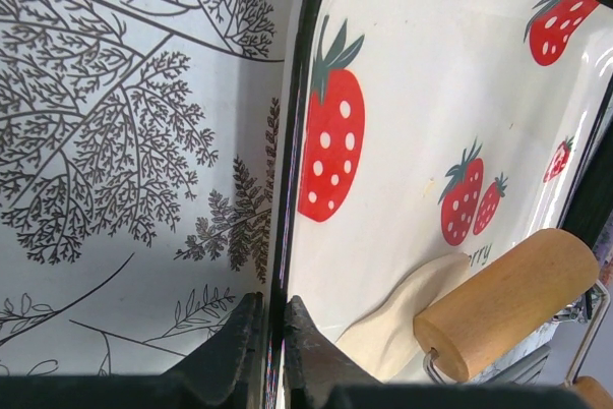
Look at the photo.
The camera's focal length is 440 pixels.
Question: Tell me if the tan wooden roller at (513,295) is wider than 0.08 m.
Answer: No.

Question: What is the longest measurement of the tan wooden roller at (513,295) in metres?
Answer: Around 0.106 m.

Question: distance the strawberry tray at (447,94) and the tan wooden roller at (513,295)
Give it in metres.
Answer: Around 0.117 m.

